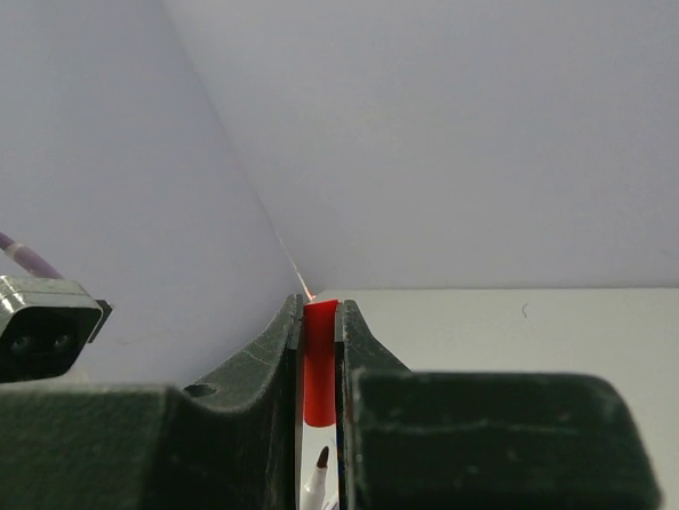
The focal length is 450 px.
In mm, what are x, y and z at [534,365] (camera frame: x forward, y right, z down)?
(530, 232, 131)

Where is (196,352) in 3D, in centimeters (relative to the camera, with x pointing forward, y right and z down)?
(85.4, -27.2, 18.6)

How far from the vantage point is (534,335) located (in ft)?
1.90

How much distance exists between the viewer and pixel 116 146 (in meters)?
0.77

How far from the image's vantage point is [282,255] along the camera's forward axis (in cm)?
101.5

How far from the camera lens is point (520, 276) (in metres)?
0.69

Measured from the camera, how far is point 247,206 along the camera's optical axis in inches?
37.58

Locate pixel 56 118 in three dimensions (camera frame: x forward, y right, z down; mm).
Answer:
(709, -449, -217)

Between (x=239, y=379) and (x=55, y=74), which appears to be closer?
(x=239, y=379)

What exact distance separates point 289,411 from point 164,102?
86.2 cm

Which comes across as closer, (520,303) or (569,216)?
(569,216)

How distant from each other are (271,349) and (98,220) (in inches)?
29.91

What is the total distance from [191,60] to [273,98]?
21.7cm

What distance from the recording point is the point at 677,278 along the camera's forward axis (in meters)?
0.55

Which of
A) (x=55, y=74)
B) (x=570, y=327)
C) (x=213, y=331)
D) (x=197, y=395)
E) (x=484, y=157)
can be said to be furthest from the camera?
(x=213, y=331)

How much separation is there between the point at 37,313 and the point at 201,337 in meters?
0.71

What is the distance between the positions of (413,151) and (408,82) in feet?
0.34

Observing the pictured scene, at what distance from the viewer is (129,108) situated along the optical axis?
2.593ft

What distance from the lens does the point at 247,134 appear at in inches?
35.28

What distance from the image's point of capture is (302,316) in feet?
0.42

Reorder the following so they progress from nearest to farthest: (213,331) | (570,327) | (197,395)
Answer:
(197,395), (570,327), (213,331)

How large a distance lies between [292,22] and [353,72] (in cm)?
13.0

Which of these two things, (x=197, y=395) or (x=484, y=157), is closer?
(x=197, y=395)
